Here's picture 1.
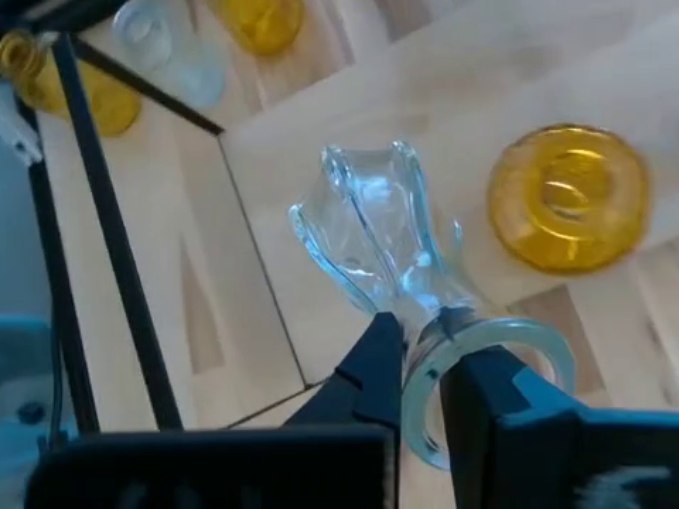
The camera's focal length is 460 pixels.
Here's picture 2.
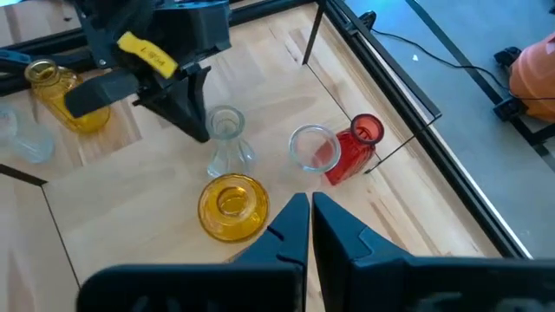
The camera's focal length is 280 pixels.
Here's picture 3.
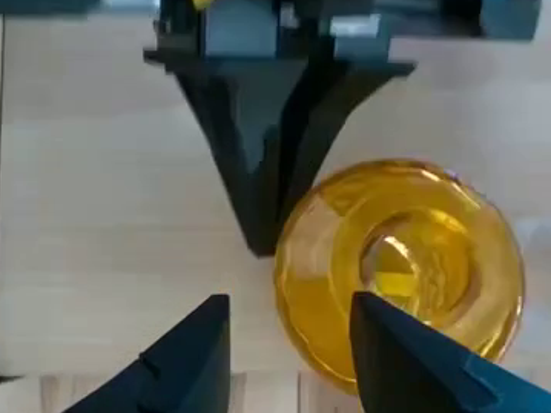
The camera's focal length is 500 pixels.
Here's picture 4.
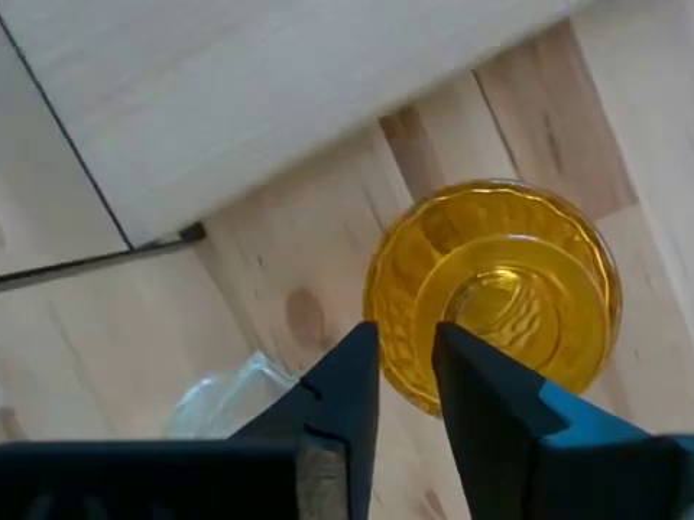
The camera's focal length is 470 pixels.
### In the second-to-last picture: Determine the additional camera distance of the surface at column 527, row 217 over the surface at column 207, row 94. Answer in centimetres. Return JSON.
{"value_cm": 7.4}

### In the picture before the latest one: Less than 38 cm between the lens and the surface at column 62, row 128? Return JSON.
{"value": true}

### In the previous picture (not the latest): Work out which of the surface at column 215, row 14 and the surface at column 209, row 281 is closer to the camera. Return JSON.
{"value": "surface at column 215, row 14"}

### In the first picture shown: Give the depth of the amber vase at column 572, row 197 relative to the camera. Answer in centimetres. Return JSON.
{"value_cm": 18.7}

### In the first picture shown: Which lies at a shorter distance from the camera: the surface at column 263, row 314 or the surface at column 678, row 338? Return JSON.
{"value": "surface at column 678, row 338"}

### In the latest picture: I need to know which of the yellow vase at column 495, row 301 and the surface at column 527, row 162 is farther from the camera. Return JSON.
{"value": "surface at column 527, row 162"}

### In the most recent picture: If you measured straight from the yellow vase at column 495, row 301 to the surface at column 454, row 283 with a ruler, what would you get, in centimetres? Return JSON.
{"value_cm": 1.1}

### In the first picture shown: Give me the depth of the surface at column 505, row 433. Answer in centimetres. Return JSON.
{"value_cm": 6.0}

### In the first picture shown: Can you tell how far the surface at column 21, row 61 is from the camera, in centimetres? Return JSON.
{"value_cm": 36.2}

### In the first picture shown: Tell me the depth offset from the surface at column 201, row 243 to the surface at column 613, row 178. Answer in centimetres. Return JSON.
{"value_cm": -21.6}

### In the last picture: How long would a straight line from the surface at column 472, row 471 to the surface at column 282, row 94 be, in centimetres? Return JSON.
{"value_cm": 12.8}

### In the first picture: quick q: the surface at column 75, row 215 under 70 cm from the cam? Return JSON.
{"value": true}

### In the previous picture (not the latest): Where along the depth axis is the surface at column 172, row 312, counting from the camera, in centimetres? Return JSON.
{"value_cm": 22.8}

